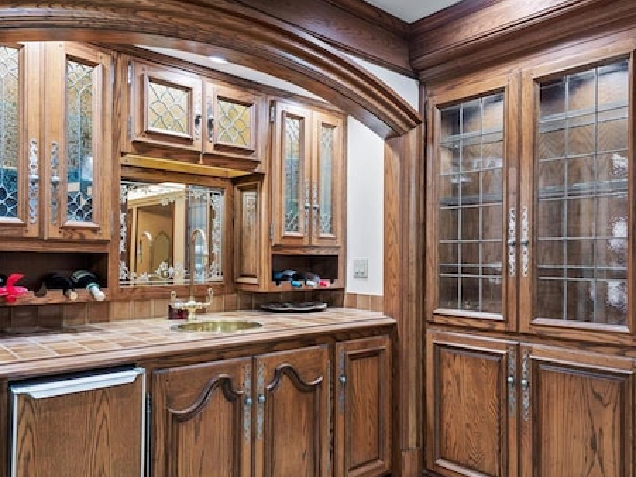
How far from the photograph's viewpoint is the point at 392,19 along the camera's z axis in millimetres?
2780

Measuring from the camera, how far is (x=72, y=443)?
1.68m

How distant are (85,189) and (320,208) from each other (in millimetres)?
1510

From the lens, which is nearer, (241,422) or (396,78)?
(241,422)

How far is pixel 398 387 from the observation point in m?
2.88

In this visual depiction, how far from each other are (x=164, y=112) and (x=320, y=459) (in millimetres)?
2002

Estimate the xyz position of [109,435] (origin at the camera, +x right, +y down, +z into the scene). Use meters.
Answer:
(-0.76, 0.72, 1.77)

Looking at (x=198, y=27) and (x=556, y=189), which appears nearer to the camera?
(x=198, y=27)

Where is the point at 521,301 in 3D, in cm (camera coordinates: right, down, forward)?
(103, 32, 249)

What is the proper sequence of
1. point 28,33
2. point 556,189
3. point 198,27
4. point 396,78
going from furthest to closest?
1. point 396,78
2. point 556,189
3. point 198,27
4. point 28,33

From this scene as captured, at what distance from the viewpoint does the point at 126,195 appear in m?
2.74

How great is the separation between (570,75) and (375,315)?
1655mm

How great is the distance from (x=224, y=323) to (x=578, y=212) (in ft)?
6.40

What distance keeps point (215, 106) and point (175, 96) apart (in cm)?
24

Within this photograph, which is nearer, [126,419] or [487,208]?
[126,419]

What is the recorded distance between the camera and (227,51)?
2138 millimetres

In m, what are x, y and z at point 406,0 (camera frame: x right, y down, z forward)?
(0.46, -1.23, 2.59)

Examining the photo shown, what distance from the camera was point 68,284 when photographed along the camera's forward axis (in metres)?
2.38

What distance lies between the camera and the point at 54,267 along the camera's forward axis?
97.6 inches

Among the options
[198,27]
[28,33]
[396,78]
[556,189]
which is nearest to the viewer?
[28,33]

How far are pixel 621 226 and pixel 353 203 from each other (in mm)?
1649

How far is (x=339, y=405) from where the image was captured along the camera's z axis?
2601mm

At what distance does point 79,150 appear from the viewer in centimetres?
233
